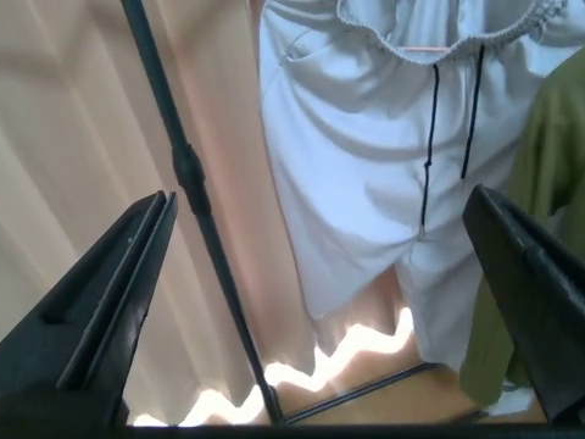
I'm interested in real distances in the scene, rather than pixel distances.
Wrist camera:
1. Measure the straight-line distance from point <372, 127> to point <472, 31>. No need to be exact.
172 mm
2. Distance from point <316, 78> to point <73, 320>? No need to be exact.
517 mm
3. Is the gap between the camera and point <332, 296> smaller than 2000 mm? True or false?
true
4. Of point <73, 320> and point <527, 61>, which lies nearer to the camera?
point <73, 320>
